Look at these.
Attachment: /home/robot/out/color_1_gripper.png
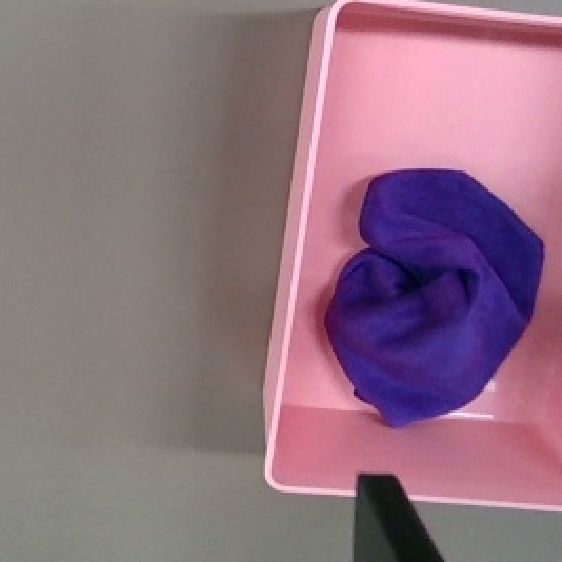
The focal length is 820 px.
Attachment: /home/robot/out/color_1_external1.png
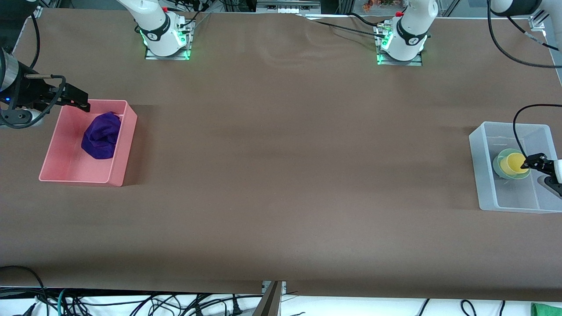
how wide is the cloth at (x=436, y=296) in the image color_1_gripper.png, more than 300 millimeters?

nope

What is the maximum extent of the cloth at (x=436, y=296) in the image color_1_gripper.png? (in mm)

196 millimeters

